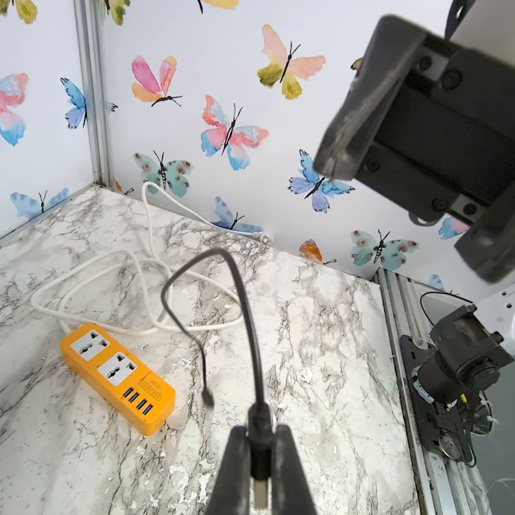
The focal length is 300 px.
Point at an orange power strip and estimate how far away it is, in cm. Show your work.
Position in the image: (111, 370)
Edge pixels: (70, 333), (166, 418)
Size in the image = √((166 − 70)² + (418 − 333)²) = 128 px
Actual size ≈ 16.2 cm
Distance from the camera = focal length × actual size / size in the image = 300 × 16.2 / 128 = 38.0 cm
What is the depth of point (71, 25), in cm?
53.4
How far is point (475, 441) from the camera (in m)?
0.446
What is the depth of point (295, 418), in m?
0.407
